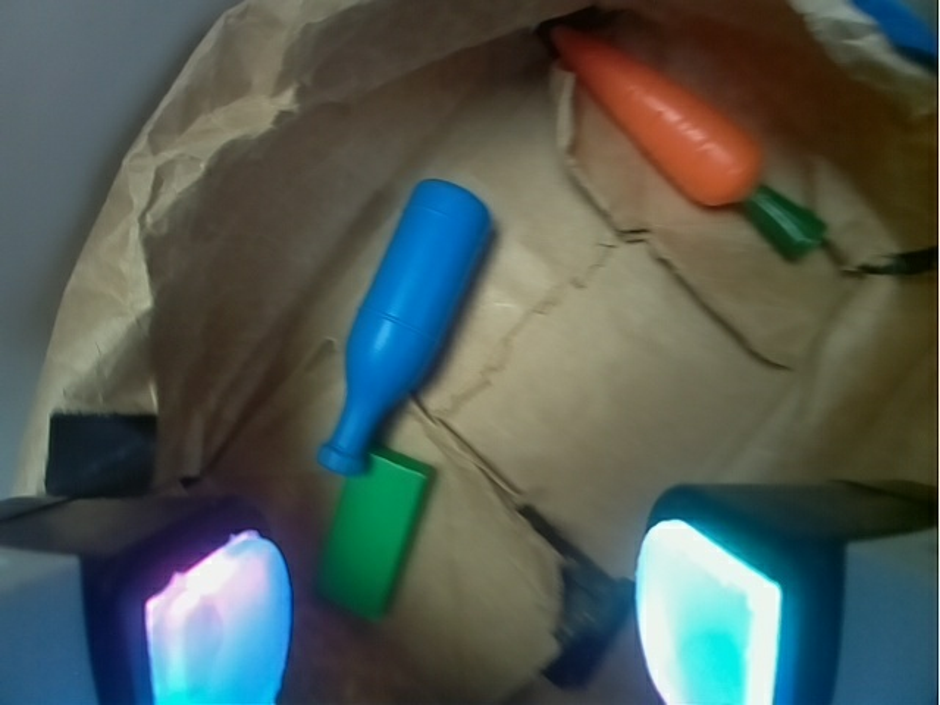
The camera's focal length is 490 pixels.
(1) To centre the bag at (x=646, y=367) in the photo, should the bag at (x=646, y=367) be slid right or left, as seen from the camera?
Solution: left
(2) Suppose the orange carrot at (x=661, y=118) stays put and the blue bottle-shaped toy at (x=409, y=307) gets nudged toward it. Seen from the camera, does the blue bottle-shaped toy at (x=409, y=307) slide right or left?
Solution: right
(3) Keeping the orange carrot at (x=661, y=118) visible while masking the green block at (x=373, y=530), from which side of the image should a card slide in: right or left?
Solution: left
